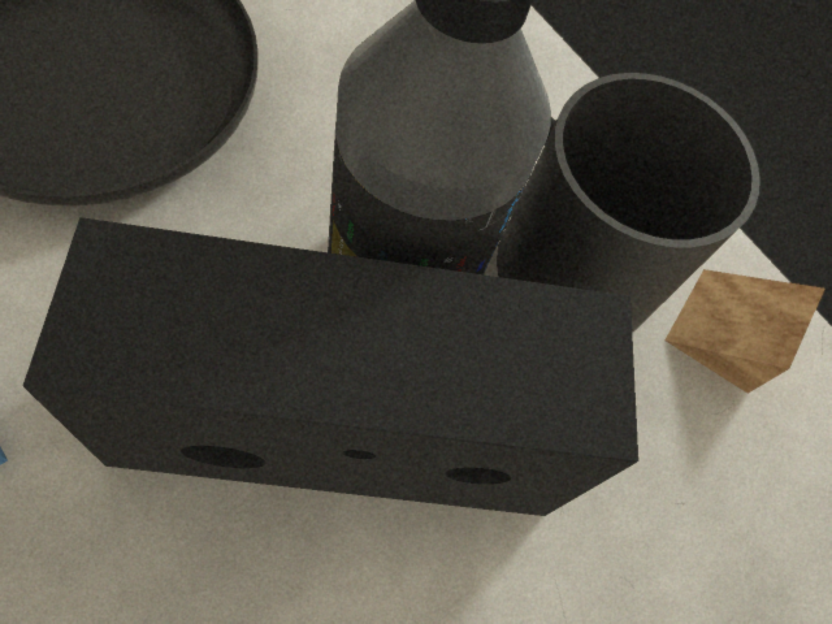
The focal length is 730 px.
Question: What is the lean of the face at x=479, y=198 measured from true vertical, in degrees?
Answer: 0°

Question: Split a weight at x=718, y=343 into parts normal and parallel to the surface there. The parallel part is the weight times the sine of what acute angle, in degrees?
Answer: 36°

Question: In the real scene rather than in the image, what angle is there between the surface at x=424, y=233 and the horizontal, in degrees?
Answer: 90°

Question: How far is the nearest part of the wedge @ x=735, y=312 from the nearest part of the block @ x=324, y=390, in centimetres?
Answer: 6.3 cm

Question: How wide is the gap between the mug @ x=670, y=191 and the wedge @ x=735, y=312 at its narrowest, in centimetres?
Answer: 1.2 cm

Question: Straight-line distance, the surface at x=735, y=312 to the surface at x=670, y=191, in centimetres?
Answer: 6.3 cm

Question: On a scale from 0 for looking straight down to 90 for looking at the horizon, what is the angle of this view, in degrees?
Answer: 26°

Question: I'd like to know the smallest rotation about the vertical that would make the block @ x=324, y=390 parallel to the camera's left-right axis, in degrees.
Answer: 5°

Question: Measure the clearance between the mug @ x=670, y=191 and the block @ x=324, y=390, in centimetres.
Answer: 2.4 cm

